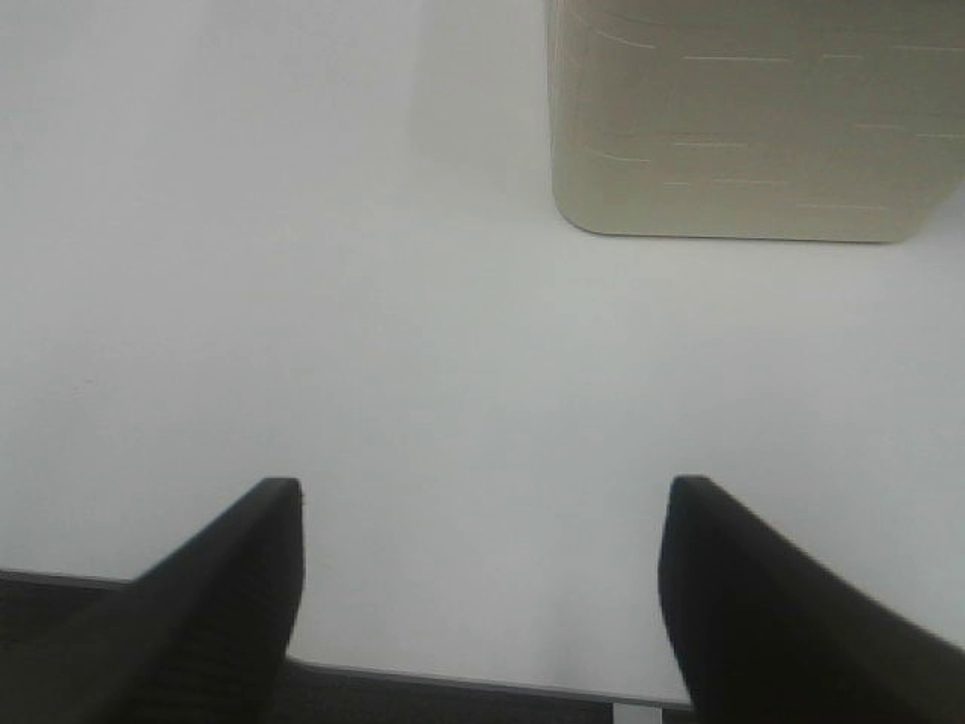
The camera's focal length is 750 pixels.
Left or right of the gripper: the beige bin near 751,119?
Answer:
Right
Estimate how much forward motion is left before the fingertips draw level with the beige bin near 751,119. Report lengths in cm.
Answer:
Approx. 24.3 centimeters
